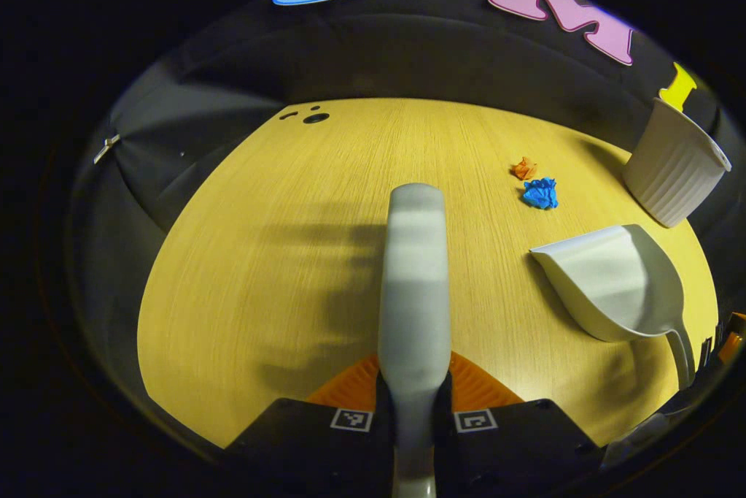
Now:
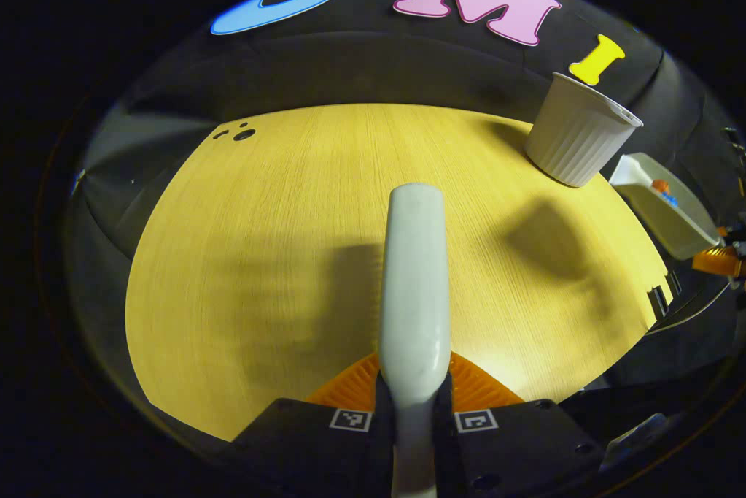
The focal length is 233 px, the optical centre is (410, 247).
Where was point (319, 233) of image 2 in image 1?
hidden
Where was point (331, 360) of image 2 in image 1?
hidden
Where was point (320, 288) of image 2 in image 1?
hidden
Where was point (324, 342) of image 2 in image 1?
hidden
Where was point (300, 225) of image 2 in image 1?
hidden
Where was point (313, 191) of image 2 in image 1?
hidden
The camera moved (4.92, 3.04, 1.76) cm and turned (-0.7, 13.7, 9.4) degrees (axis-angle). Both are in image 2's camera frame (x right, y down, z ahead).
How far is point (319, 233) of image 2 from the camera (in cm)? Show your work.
Same point in image 1: hidden, so can't triangulate
Depth ~ 25.4 cm
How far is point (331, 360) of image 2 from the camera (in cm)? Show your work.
Same point in image 1: hidden, so can't triangulate
Depth ~ 17.8 cm
